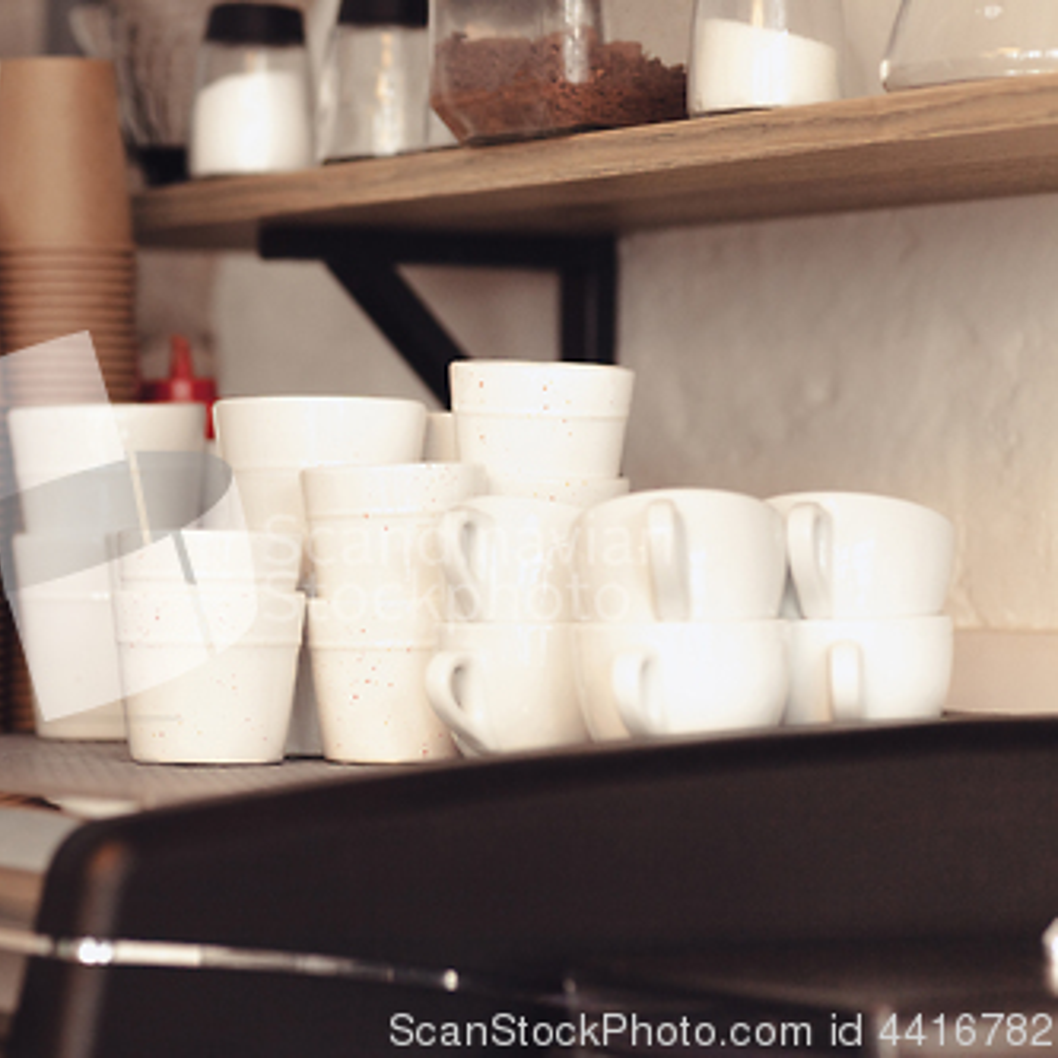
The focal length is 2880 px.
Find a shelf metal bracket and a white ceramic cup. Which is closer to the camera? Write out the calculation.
Shelf metal bracket: pixel (417, 322), depth ≈ 176.3 cm
White ceramic cup: pixel (678, 557), depth ≈ 132.2 cm
Depths: 132.2 < 176.3
Answer: white ceramic cup
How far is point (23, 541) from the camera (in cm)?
152.9
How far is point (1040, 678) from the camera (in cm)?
154.1
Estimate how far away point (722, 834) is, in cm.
126.9
